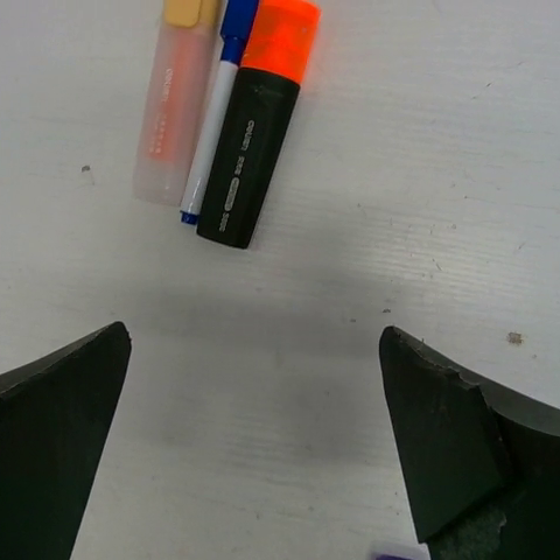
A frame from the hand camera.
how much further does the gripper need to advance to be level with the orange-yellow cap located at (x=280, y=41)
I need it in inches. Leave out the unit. 4.4
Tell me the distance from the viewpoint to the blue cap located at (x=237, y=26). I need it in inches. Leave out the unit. 7.5
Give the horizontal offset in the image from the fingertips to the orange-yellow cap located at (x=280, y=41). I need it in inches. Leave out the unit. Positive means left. -0.4
